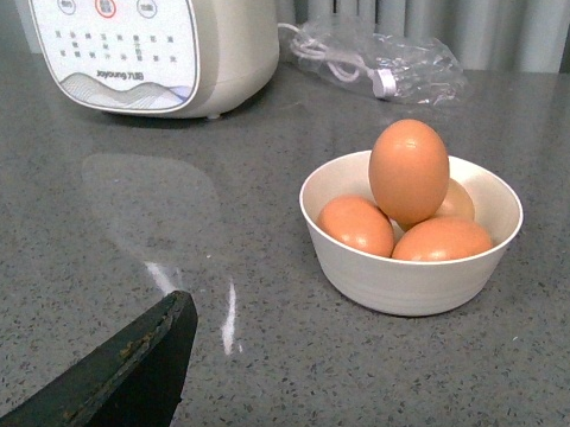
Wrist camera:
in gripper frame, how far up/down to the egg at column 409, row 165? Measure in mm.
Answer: down by 32
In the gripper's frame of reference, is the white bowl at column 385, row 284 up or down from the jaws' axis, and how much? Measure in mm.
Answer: down by 76
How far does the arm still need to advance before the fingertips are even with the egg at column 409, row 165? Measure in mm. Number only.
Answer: 135
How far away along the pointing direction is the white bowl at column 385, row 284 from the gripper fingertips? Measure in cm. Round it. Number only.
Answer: 10
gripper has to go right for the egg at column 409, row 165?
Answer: Yes.
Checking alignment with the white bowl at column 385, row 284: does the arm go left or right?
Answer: right
